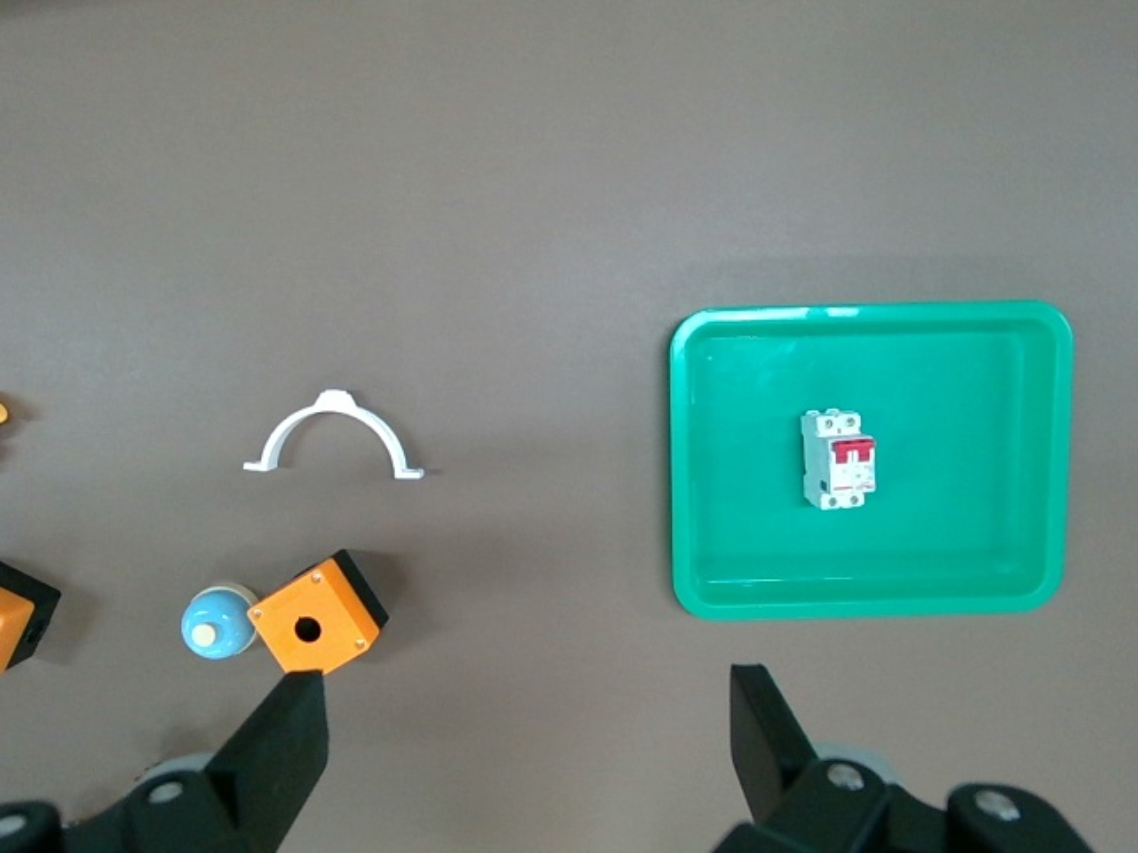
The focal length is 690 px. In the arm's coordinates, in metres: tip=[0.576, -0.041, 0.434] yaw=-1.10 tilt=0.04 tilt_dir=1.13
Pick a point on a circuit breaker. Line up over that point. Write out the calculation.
Circuit breaker: pixel (840, 452)
Going straight down, the gripper lands at: (569, 456)
Error right in the picture ≈ 0.211 m
Error up in the picture ≈ 0.009 m
Picture right, in the arm's axes = (cos(yaw), sin(yaw)) = (cos(-1.10), sin(-1.10)) = (0.454, -0.891)
Picture up, in the arm's axes = (-sin(yaw), cos(yaw)) = (0.891, 0.454)
Move = error right × picture right + error up × picture up = 0.211 × (0.454, -0.891) + 0.009 × (0.891, 0.454) = (0.104, -0.184) m
New position = tip + move = (0.576, -0.041) + (0.104, -0.184) = (0.680, -0.225) m
Length of the move = √(0.104² + (-0.184)²) = 0.211 m
Lined up to begin with (within 0.02 m)? 0.211 ≥ 0.02, so no
